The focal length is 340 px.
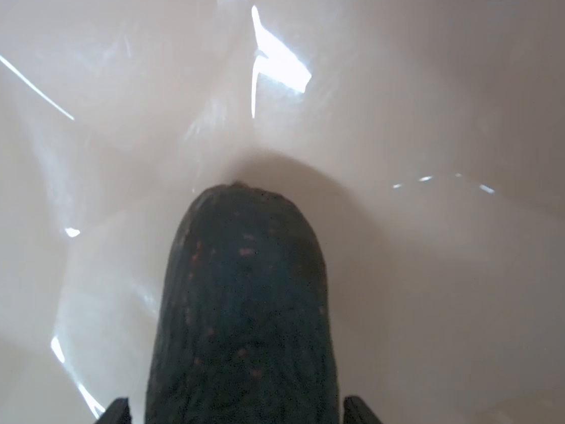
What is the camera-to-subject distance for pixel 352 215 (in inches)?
4.09

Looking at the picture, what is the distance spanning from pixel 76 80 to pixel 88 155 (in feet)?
0.060

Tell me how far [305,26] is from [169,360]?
0.080 metres

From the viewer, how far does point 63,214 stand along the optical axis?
0.090 meters

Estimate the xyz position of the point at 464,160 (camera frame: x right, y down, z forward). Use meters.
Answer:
(0.046, -0.012, 0.096)

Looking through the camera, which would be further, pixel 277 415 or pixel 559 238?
pixel 559 238

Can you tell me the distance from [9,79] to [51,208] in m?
0.033

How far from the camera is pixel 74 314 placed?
0.097 metres

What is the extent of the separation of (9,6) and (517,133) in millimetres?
118

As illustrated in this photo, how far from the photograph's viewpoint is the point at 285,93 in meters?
0.092

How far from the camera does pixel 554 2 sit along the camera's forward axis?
74 millimetres

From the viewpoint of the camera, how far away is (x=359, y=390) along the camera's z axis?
0.366ft

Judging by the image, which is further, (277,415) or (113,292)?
(113,292)

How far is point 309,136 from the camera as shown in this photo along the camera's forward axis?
0.097m

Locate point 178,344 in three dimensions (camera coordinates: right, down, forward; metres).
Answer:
(-0.024, 0.028, 0.074)

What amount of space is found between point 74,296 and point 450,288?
11.1 centimetres

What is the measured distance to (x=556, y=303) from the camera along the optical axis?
95 mm

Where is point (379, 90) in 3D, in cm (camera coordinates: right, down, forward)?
(2.4, -2.8, 9.0)

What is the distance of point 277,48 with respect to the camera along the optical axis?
0.087 m

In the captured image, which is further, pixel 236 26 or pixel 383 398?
pixel 383 398

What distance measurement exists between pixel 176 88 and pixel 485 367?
0.113 meters
